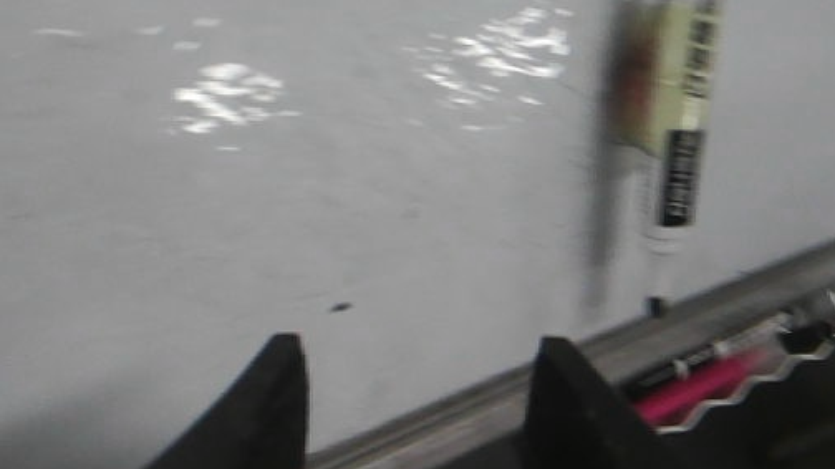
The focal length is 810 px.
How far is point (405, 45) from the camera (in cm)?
20.8
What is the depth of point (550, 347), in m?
0.110
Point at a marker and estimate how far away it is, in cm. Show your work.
Pixel: (666, 78)
Endpoints: (625, 60), (712, 72)
Apparent size = sqrt((712 - 625)^2 + (72 - 60)^2) = 88 px
Actual size ≈ 2.5 cm
Depth = focal length * actual size / apparent size = 810 * 2.5 / 88 = 23.0 cm
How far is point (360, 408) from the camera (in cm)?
22.5
